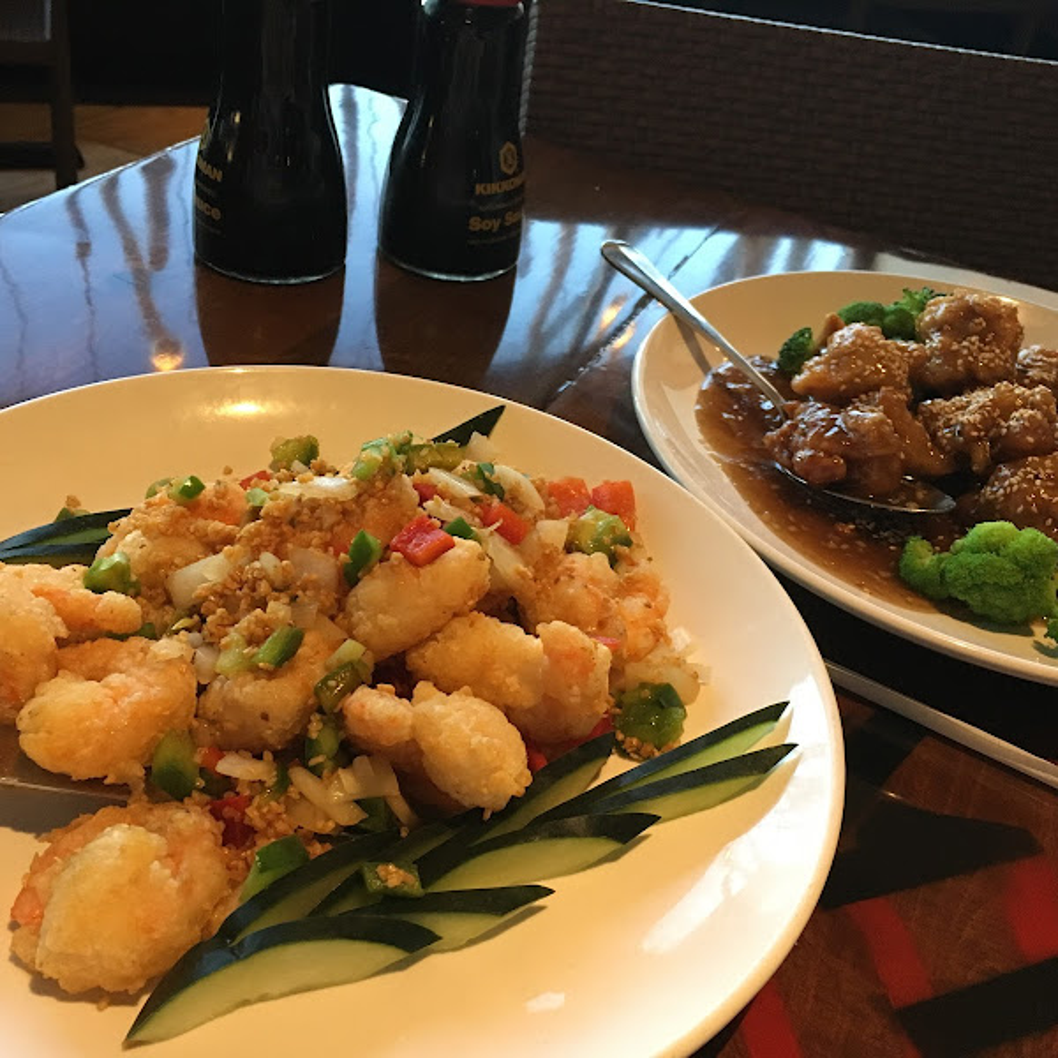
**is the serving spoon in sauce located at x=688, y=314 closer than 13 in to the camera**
No

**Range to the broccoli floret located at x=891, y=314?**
28.8 in

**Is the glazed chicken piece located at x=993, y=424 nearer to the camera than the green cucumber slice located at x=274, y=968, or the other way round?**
The green cucumber slice

